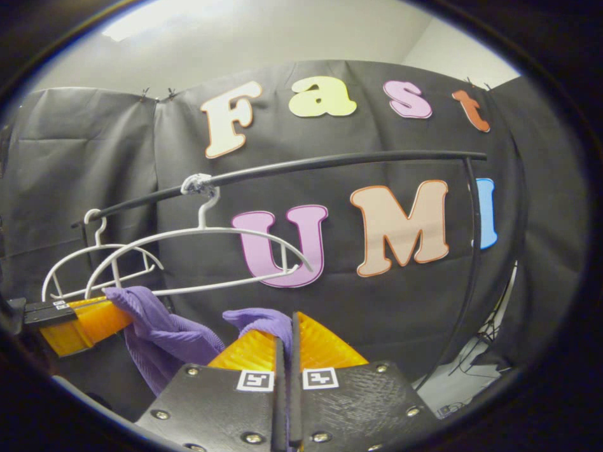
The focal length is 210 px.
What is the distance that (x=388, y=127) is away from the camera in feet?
1.906

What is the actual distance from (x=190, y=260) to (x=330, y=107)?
779mm

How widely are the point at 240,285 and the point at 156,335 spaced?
566 millimetres

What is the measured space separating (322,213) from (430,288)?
1.636ft

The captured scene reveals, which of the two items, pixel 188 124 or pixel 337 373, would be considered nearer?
pixel 337 373

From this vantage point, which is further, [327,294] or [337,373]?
[327,294]

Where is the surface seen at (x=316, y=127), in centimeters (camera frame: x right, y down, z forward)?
(5.6, -37.5, 60.8)

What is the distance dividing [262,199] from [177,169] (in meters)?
0.371

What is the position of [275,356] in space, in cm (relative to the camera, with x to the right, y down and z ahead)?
(-1.2, 7.3, 8.0)

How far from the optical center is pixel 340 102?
593mm

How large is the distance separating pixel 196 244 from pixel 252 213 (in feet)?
0.742

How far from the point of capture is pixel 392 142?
0.578m

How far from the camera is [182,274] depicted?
1.982 feet

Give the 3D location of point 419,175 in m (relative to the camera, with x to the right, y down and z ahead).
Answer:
(0.388, -0.188, 0.563)

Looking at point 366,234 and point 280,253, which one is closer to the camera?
point 366,234

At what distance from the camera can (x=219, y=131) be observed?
63.1cm

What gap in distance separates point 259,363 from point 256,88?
2.942 feet

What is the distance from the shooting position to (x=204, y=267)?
0.613 m

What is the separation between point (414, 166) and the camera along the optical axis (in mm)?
563

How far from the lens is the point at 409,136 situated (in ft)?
1.877

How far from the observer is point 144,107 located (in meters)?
0.532
